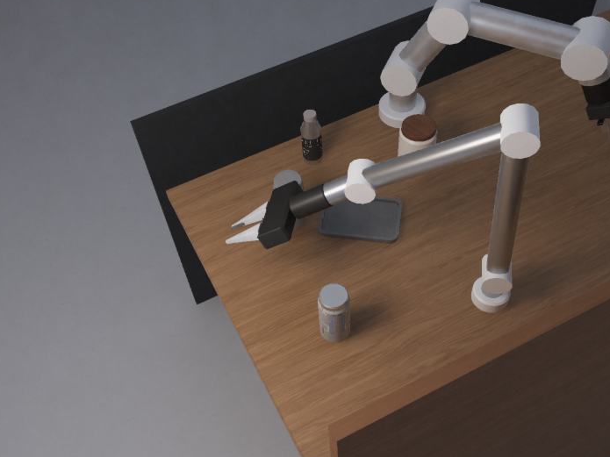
What's the distance from my viewpoint to the tray at (362,220)? In metres, please. A rough figure will do. Digits only.
1.5
Which one's further back, the surface at (596,8) or the bottle at (311,139)?
surface at (596,8)
Work out how far the jar at (334,312) is from the tray at (362,220). In metres, please. A rough figure will do. Digits only.
0.3
How far off is the jar at (334,312) from whoever took this picture? In metres, please. A rough figure will do. Digits only.
1.3
the surface at (604,178) vs the surface at (248,379), which is further away
surface at (248,379)
Tell me if the surface at (330,231) is nearer to the camera than 3 m.
yes
how far is it the bottle at (311,139) to the surface at (330,231)
In metres, please. A rough figure will do. Digits only.
0.2
Tell me which of the surface at (383,110) and the surface at (362,277) is more distant from the lens.
surface at (383,110)
